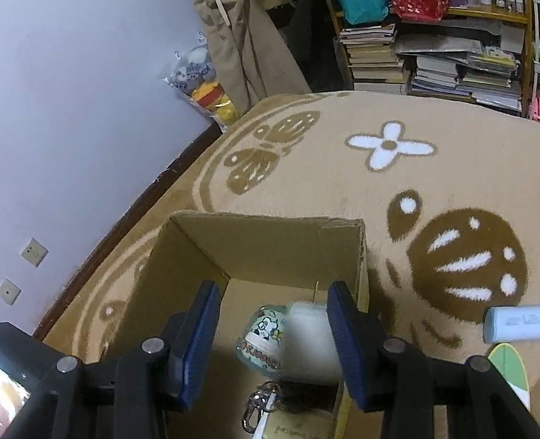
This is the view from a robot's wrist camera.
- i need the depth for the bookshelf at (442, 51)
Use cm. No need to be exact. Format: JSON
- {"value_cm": 74}
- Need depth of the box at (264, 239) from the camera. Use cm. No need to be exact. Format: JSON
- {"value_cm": 21}
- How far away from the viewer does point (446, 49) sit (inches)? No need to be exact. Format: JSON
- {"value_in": 29}
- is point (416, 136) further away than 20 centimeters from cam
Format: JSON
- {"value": true}
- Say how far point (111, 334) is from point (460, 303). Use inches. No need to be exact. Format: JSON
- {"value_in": 15}
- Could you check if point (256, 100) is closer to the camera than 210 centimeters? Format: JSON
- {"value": true}
